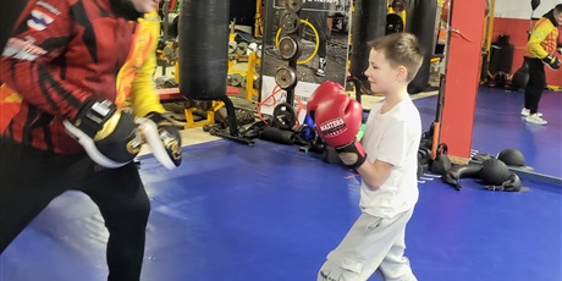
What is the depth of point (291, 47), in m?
5.50
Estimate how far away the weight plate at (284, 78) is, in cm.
557.8
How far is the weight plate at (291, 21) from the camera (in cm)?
551.2
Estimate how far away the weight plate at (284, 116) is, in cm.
575.0
